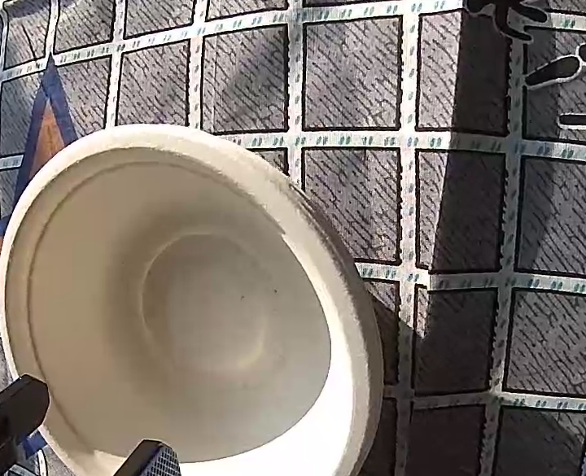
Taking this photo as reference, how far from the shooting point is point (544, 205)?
0.146 metres

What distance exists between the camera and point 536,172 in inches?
5.73

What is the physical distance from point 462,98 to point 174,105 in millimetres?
106

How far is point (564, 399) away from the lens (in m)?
0.150

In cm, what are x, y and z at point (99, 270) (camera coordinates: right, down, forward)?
(-7.0, 1.0, 17.2)

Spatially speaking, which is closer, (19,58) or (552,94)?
(552,94)

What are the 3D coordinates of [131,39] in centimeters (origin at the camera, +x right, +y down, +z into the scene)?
(-6.9, -8.2, 18.9)

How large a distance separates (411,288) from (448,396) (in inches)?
1.62

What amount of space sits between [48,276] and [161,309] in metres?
0.046

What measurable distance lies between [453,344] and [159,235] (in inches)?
4.26

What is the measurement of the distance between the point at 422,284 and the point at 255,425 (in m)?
0.077

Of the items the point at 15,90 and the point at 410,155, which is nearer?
the point at 410,155

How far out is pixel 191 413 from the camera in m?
0.177

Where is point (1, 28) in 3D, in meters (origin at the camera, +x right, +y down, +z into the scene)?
(-0.157, -0.113, 0.216)

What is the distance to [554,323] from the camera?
0.149m

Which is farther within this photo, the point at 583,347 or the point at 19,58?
the point at 19,58

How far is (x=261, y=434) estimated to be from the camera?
0.551 feet

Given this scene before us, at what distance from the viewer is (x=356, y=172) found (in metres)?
0.163

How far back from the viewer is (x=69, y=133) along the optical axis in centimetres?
20.5

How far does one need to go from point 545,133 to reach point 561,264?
0.043 meters

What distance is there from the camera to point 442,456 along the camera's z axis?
165mm
